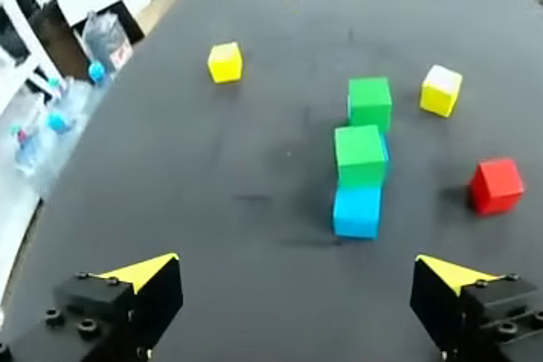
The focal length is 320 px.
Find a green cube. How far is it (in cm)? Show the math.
Location: (360, 155)
Opposite edges: (359, 127), (363, 187)
Span in pixels = √((363 - 359)² + (187 - 127)²) = 60 px
Actual span ≈ 3.9 cm
Depth = focal length × actual span / span in pixels = 320 × 3.9 / 60 = 20.8 cm
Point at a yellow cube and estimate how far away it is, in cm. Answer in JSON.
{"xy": [224, 60], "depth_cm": 34.1}
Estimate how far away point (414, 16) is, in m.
0.401
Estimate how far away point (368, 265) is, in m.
0.209
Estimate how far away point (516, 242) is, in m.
0.193
